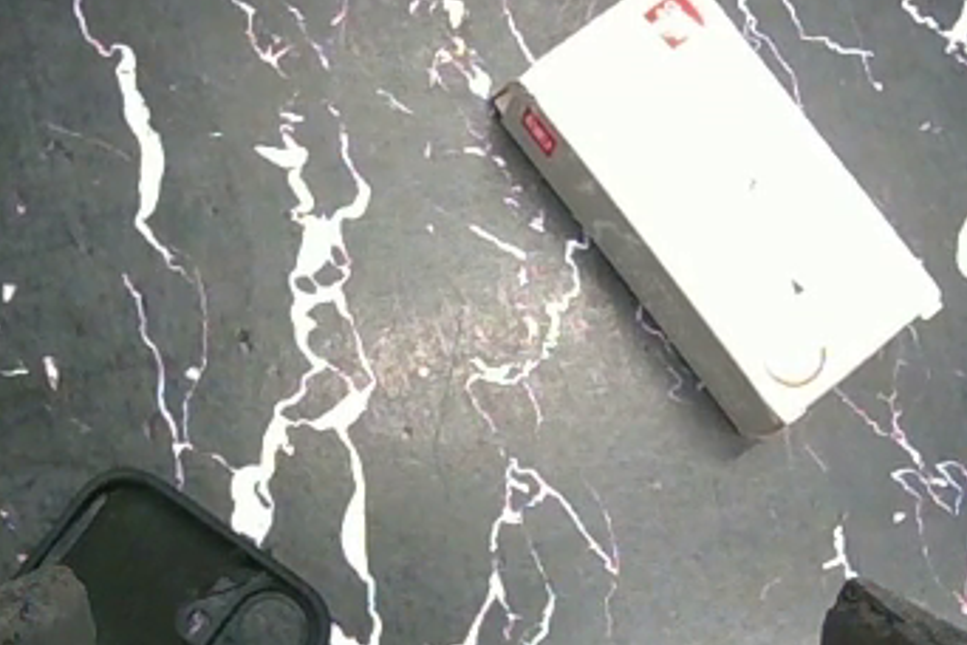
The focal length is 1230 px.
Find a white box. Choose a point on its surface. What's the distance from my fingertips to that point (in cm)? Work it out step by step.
Where the fingertips would meet: pixel (453, 605), depth ≈ 14.9 cm
White box: pixel (716, 199), depth ≈ 30.5 cm
Ahead = object depth − fingertip depth = 30.5 − 14.9 = 15.6 cm
Right of the fingertips ≈ 6.3 cm
Down from the fingertips ≈ -8.2 cm
Straight-line distance = √(ahead² + right² + down²) = √(15.6² + 6.3² + (-8.2)²) = 18.7 cm
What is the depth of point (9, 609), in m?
0.13
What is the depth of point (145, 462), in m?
0.32
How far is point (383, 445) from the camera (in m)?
0.33
